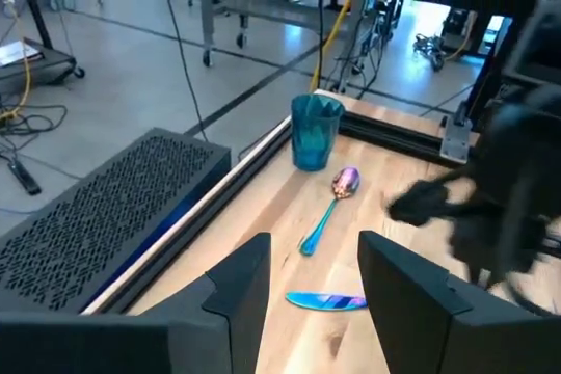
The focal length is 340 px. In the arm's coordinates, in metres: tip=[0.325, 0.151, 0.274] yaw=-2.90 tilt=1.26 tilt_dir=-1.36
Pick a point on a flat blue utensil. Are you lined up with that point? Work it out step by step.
Flat blue utensil: at (326, 301)
Where the gripper would land if lowered vertically: below the picture
Gap right in the picture: about 0.058 m
Gap up in the picture: about 0.166 m
Picture right, in the arm's axes = (cos(yaw), sin(yaw)) = (cos(-2.90), sin(-2.90)) = (-0.971, -0.239)
Picture up, in the arm's axes = (-sin(yaw), cos(yaw)) = (0.239, -0.971)
Move = gap right * picture right + gap up * picture up = 0.058 * (-0.971, -0.239) + 0.166 * (0.239, -0.971) = (-0.017, -0.175) m
New position = tip + move = (0.325, 0.151) + (-0.017, -0.175) = (0.308, -0.024) m
Distance to move = sqrt((-0.017)^2 + (-0.175)^2) = 0.176 m
Lined up (within 0.02 m)? 0.176 >= 0.02, so no
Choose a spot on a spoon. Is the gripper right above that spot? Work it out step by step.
Spoon: at (320, 230)
Where the gripper would land if lowered vertically: below the picture
Gap right in the picture: about 0.058 m
Gap up in the picture: about 0.282 m
Picture right, in the arm's axes = (cos(yaw), sin(yaw)) = (cos(-2.90), sin(-2.90)) = (-0.971, -0.239)
Picture up, in the arm's axes = (-sin(yaw), cos(yaw)) = (0.239, -0.971)
Move = gap right * picture right + gap up * picture up = 0.058 * (-0.971, -0.239) + 0.282 * (0.239, -0.971) = (0.011, -0.288) m
New position = tip + move = (0.325, 0.151) + (0.011, -0.288) = (0.336, -0.137) m
Distance to move = sqrt(0.011^2 + (-0.288)^2) = 0.288 m
Lined up (within 0.02 m)? 0.288 >= 0.02, so no
